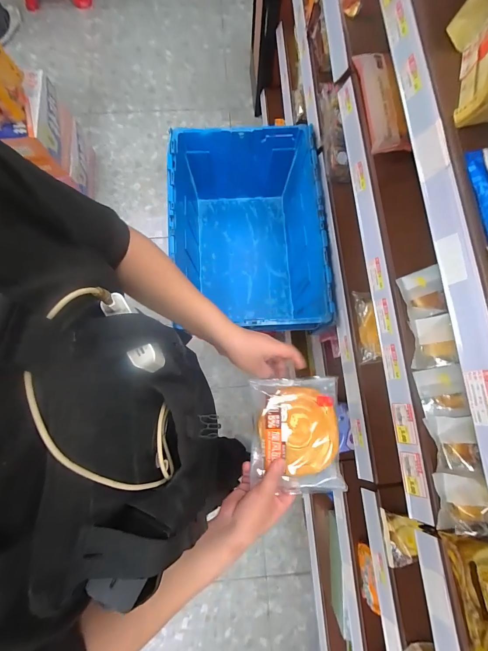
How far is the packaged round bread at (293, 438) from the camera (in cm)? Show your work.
Endpoints: (298, 379), (298, 493)
Physical size ≈ 19.2 cm
Apparent size = 493 − 379 = 114 px
Focal length ≈ 310 px
Distance = focal length × physical size / apparent size = 310 × 19.2 / 114 = 52.2 cm
